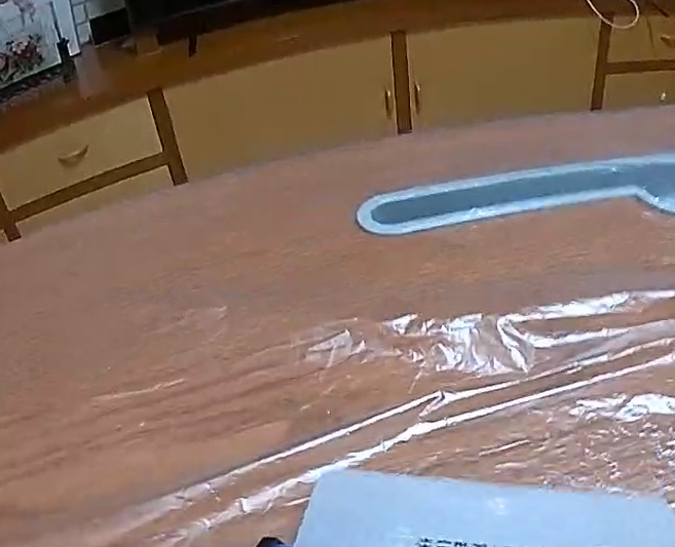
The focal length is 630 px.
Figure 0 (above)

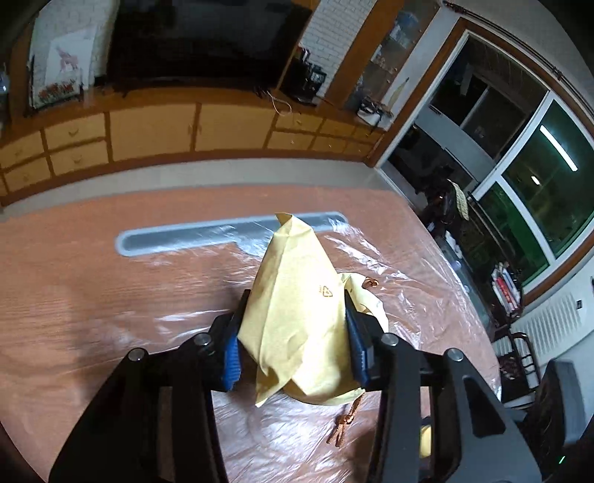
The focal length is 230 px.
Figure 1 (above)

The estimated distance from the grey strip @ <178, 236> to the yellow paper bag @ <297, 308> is 157 mm.
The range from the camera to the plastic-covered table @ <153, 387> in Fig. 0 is 205 mm.
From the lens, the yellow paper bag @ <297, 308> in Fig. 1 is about 87 mm away.
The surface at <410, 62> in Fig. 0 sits 1524 mm from the camera.
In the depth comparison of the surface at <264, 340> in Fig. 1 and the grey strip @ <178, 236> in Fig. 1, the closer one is the surface at <264, 340> in Fig. 1.
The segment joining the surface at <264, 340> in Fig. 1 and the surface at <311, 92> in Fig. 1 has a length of 1951 mm.
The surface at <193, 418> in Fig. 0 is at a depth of 191 mm.
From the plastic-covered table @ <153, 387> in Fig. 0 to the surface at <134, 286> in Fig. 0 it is 59 mm.
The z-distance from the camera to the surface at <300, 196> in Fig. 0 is 279 mm.
